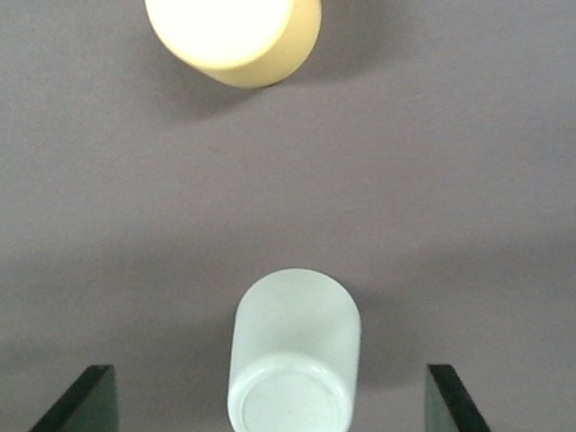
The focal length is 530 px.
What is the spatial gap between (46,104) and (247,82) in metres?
0.121

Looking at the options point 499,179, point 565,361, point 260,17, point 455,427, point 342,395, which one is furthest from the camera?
point 565,361

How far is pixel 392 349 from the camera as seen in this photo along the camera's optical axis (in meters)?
0.322

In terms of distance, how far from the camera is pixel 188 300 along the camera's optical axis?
1.045 feet

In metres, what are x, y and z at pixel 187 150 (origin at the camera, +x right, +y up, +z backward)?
(-0.056, 0.037, -0.295)

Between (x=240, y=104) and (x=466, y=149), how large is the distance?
127mm

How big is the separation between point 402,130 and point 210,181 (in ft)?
0.363

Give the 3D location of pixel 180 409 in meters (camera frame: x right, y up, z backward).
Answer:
(-0.068, -0.123, -0.339)

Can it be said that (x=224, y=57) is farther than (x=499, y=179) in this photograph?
No

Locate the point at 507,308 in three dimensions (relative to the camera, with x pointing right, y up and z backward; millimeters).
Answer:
(131, -55, -313)

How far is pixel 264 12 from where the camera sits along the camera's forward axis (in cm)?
19.5

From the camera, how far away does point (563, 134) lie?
0.933 ft

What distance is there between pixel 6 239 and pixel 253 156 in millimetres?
156

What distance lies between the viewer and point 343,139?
290 millimetres

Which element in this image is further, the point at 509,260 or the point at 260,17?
the point at 509,260

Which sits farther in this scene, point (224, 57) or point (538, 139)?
point (538, 139)

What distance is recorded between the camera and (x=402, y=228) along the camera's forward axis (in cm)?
30.2

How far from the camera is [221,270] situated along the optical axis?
0.313m

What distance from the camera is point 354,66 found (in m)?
0.279

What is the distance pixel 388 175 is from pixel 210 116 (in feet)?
0.342

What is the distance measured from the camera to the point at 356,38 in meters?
0.275

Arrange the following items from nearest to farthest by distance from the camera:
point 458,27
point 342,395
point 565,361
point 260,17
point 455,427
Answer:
1. point 455,427
2. point 260,17
3. point 342,395
4. point 458,27
5. point 565,361

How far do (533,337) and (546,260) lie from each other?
0.160ft
